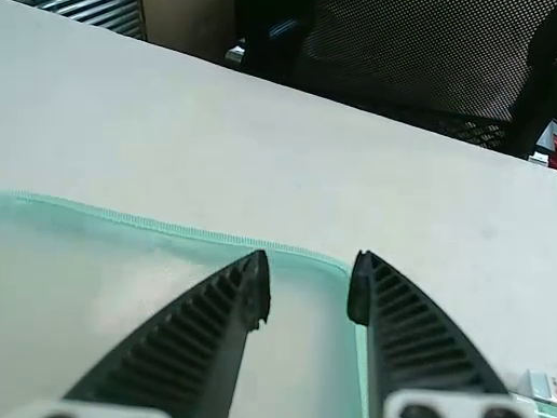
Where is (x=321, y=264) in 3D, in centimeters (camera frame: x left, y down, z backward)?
(-2.5, 3.2, -28.6)

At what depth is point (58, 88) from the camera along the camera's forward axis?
0.387 m

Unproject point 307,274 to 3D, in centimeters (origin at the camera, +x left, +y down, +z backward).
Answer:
(-1.6, 3.7, -27.9)

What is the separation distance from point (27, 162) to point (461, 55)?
1.587 feet

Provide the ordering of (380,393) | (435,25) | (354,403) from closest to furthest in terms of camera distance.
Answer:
1. (380,393)
2. (354,403)
3. (435,25)

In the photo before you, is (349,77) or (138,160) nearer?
(138,160)

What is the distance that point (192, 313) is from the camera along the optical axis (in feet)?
0.356

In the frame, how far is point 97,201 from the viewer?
0.300 metres

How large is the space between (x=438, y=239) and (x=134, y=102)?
25.1 centimetres

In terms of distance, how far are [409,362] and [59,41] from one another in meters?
0.455

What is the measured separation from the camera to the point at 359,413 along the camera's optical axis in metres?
0.223

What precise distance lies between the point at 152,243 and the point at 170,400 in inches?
7.75

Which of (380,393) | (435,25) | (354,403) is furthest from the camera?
(435,25)

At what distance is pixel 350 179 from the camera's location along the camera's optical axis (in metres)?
0.352

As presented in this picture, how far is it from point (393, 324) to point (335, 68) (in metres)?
0.580

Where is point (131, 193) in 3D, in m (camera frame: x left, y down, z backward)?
(0.092, -0.010, -0.309)

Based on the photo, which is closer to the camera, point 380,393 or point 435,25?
point 380,393

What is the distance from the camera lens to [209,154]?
350 mm

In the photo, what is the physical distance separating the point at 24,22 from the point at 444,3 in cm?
44.1

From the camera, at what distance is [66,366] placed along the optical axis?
220mm

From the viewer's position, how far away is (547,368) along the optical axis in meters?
0.261

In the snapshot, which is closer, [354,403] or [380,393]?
[380,393]

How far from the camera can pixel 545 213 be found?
1.182 feet
